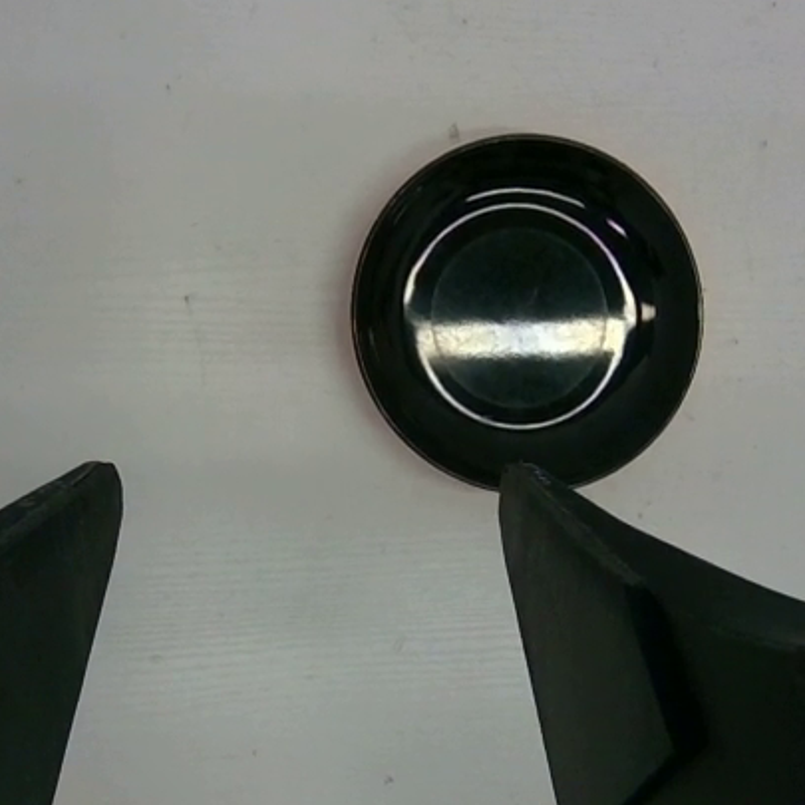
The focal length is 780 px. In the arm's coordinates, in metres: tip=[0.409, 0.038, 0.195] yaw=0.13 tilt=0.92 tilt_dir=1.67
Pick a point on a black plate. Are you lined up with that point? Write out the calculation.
Black plate: at (527, 303)
Going straight down, the gripper lands at: (306, 445)
Offset right in the picture ≈ 0.095 m
Offset up in the picture ≈ 0.061 m
Picture right, in the arm's axes = (cos(yaw), sin(yaw)) = (cos(0.13), sin(0.13)) = (0.992, 0.130)
Picture up, in the arm's axes = (-sin(yaw), cos(yaw)) = (-0.130, 0.992)
Move = offset right · picture right + offset up · picture up = 0.095 · (0.992, 0.130) + 0.061 · (-0.130, 0.992) = (0.086, 0.073) m
Target = tip + move = (0.409, 0.038) + (0.086, 0.073) = (0.495, 0.111) m
Length of the move = √(0.086² + 0.073²) = 0.113 m
Lined up (within 0.02 m)? 0.113 ≥ 0.02, so no
